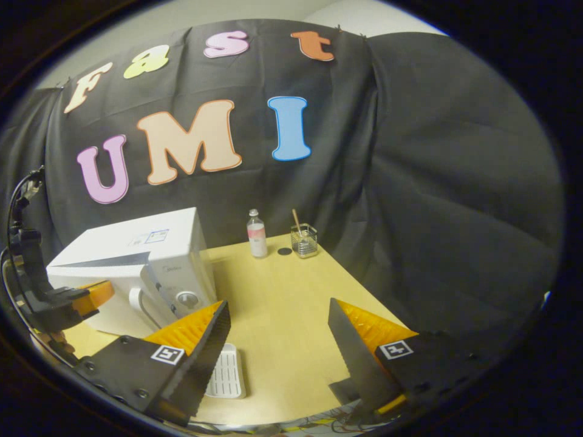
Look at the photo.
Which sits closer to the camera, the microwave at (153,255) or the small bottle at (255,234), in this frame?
The microwave
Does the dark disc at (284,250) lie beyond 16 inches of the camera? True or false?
True
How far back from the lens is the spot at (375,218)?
About 90.8 centimetres
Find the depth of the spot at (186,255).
About 28.9 centimetres
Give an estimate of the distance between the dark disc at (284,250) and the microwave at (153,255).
About 51.4 centimetres
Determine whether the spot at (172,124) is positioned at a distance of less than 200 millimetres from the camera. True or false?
False
